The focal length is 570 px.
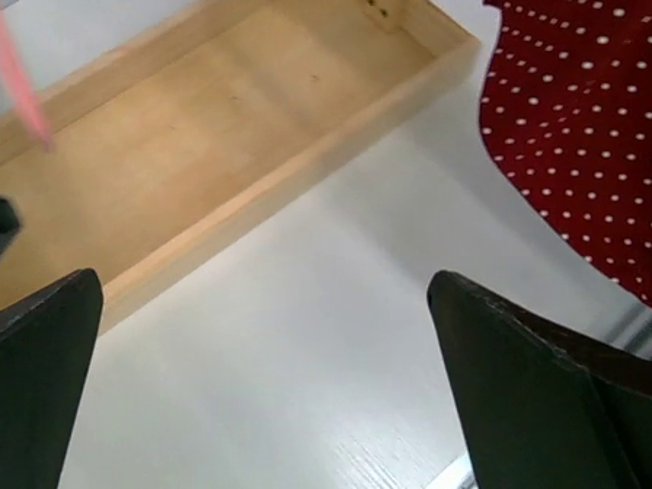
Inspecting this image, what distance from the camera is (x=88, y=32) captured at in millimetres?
646

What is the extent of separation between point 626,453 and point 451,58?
1.808 ft

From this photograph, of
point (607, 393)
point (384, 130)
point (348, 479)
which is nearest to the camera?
point (607, 393)

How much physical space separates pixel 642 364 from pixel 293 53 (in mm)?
593

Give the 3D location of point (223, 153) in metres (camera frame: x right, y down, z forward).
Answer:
(-0.107, -0.094, 0.578)

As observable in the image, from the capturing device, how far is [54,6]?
2.171 feet

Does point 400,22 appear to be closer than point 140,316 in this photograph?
No

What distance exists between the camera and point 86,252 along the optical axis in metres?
0.531

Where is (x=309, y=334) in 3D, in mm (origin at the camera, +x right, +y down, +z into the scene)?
(-16, 80, 514)

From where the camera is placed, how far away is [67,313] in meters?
0.122

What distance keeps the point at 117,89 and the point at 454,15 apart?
1.310ft

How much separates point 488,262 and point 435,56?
0.236m

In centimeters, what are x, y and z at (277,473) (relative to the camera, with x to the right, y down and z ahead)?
(-4.0, 18.6, 46.8)

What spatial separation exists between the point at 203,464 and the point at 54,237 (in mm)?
259

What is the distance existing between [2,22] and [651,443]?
76.0 centimetres

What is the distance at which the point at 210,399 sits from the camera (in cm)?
48.8

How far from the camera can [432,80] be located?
57.4cm

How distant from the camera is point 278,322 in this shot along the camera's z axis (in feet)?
1.695

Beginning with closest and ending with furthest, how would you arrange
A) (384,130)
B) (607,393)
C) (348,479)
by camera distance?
(607,393)
(348,479)
(384,130)

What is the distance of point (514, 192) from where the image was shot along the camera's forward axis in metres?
0.576

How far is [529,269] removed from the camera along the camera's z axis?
546mm

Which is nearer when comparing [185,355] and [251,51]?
[185,355]
